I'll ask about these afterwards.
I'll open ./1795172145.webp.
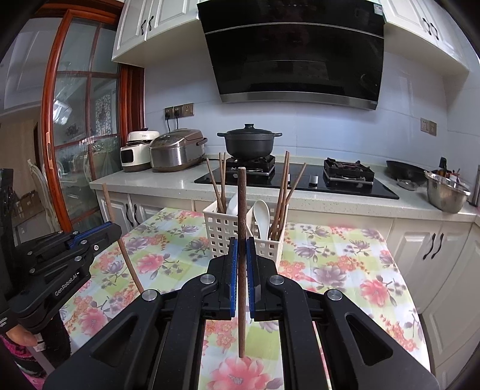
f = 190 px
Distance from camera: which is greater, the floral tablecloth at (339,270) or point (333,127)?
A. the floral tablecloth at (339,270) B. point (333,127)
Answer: B
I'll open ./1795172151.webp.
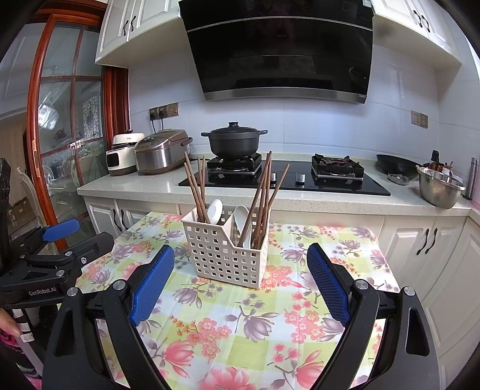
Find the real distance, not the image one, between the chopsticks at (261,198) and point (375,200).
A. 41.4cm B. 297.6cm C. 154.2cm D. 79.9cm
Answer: A
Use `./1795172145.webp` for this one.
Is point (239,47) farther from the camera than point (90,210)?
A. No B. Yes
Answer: A
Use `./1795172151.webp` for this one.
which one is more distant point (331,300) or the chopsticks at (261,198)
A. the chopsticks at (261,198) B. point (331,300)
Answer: A
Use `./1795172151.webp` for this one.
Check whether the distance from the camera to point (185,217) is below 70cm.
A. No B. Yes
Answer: B
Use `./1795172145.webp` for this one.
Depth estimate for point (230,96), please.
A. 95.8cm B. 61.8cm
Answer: A
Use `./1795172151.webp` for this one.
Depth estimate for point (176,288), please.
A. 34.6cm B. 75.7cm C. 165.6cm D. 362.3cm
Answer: A
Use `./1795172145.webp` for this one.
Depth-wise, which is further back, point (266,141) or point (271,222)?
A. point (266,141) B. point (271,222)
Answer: A
